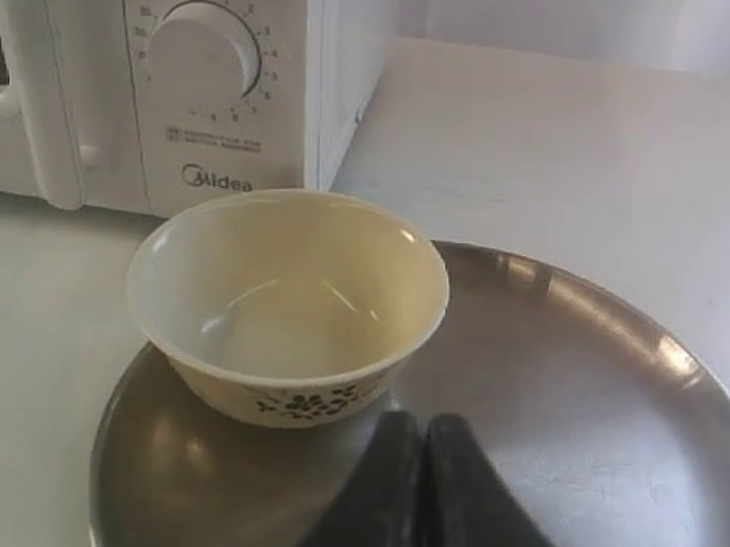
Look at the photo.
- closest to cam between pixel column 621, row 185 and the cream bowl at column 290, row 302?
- The cream bowl at column 290, row 302
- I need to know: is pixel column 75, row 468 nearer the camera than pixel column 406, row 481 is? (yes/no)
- No
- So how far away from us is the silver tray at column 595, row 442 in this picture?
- Around 336 mm
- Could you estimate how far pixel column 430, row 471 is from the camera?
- Around 97 mm
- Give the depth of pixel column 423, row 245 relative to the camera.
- Around 354 mm
